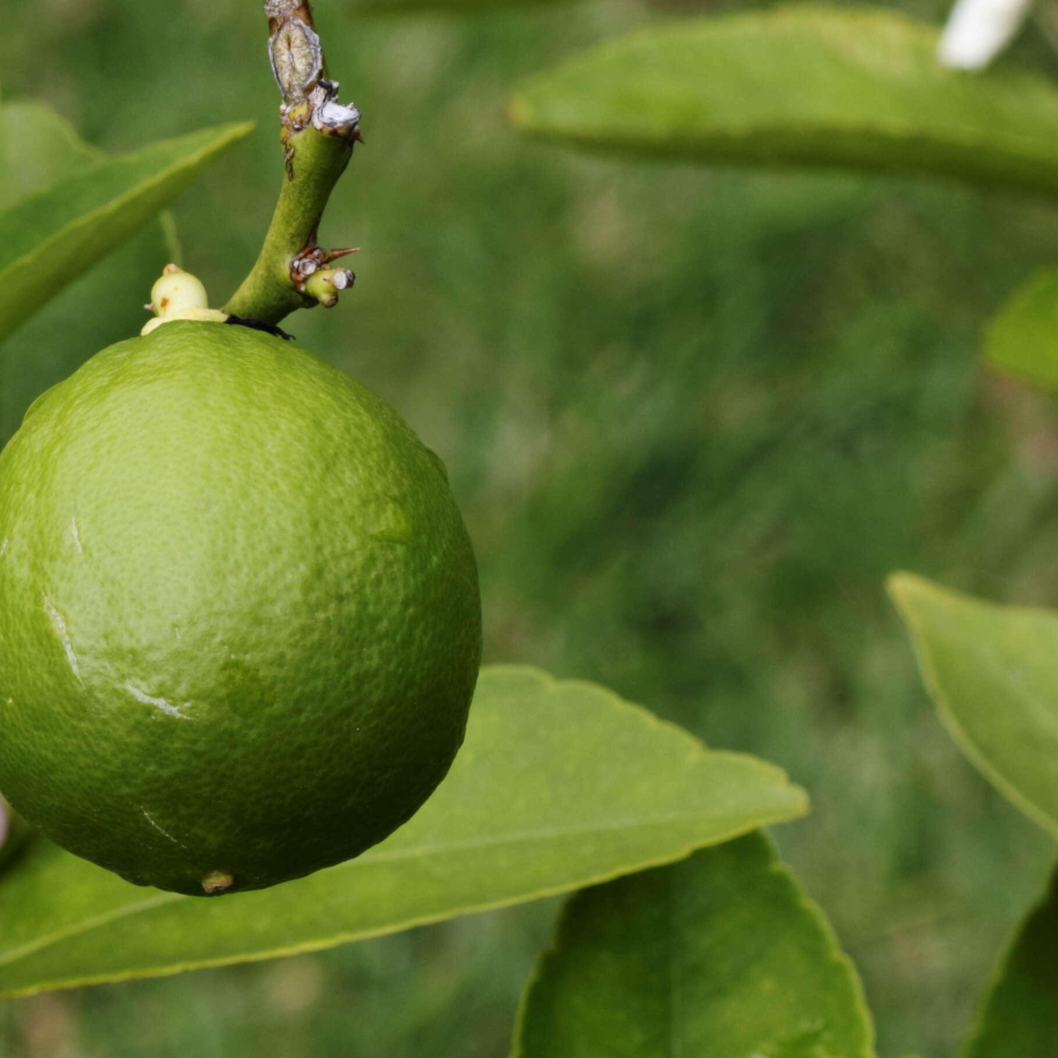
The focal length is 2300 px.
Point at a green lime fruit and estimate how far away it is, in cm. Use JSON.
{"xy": [215, 611], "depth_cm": 21.4}
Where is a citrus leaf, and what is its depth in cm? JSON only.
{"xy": [443, 863], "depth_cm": 27.3}
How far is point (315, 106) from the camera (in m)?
0.212
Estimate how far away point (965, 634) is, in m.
0.318
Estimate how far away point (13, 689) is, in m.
0.221
